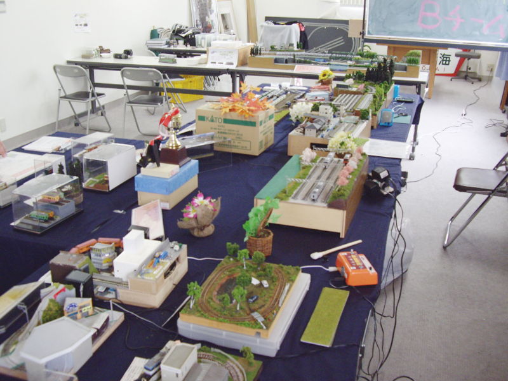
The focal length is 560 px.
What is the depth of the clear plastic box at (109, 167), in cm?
228.5
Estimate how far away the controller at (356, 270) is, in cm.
161.2
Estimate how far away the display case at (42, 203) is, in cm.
191.9
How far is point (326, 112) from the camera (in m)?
2.937
